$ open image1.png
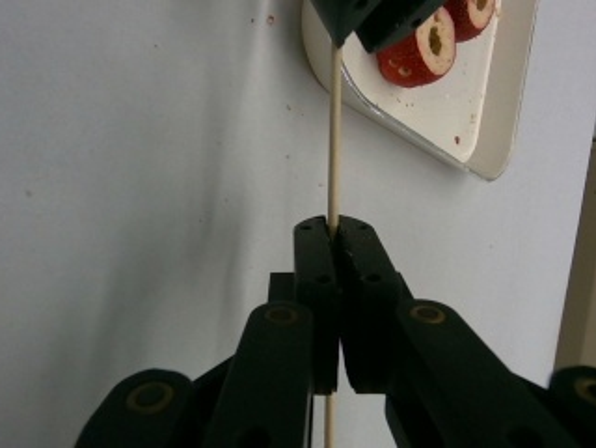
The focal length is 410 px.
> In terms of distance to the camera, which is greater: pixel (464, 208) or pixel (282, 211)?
pixel (464, 208)
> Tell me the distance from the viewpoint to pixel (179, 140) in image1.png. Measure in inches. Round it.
4
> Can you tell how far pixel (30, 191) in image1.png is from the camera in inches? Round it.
3
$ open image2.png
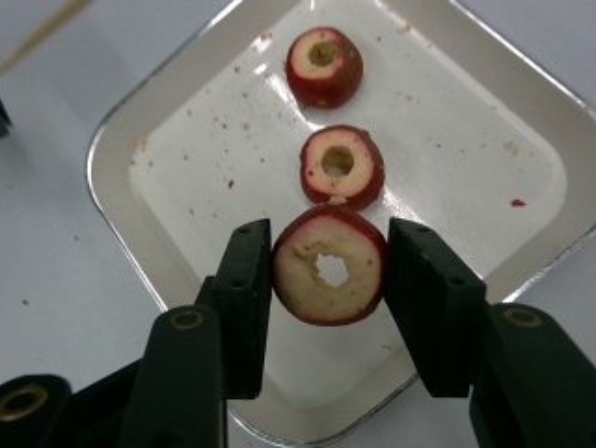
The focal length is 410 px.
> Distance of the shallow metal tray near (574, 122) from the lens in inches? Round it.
5
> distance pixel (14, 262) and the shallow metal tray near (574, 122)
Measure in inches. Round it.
9
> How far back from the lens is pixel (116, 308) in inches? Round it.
7
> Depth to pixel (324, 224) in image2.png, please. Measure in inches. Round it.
3
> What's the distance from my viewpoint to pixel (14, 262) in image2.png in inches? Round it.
7
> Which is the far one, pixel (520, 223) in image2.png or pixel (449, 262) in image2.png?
pixel (520, 223) in image2.png
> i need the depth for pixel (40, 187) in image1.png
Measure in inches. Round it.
3
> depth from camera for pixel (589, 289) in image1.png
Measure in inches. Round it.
44
